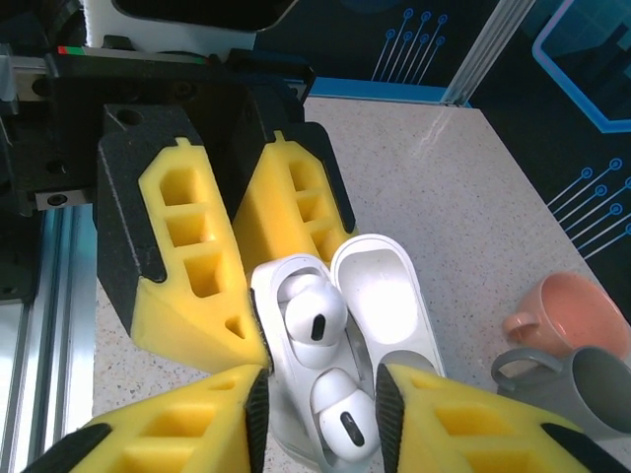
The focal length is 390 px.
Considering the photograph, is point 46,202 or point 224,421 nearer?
point 224,421

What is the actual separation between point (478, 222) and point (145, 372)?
1.670 feet

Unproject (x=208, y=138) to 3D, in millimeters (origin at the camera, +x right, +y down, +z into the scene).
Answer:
(-39, -37, 138)

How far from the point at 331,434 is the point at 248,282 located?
0.136 feet

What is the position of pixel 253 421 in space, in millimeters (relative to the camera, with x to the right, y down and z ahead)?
(-13, 37, 79)

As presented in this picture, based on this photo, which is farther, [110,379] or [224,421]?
[110,379]

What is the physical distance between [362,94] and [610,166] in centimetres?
43.2

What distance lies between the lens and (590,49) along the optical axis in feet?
1.980

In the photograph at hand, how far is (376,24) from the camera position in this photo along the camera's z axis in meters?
0.682

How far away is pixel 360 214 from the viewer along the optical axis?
1.803 feet

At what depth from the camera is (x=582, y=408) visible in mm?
338

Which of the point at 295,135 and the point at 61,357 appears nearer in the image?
the point at 295,135

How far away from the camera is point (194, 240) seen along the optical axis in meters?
0.100

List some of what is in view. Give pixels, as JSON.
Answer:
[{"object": "case", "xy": [281, 413]}]

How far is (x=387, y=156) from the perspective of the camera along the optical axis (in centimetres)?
64.1

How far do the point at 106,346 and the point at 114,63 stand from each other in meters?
0.329

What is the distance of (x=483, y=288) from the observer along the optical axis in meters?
0.534

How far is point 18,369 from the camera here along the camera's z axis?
0.338m
